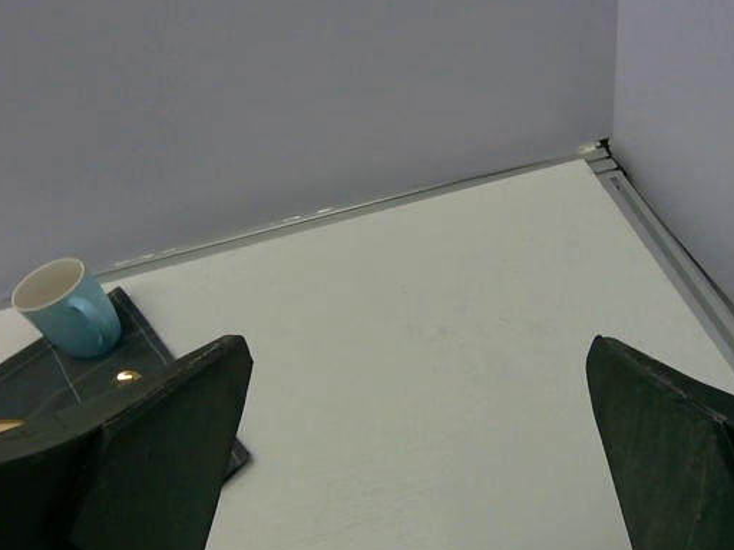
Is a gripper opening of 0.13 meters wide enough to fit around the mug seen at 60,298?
Yes.
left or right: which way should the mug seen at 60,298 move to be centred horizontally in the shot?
right
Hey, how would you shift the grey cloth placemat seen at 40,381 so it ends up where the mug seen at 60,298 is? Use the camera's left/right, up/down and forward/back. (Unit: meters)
right by 0.059, then up by 0.101, then back by 0.055
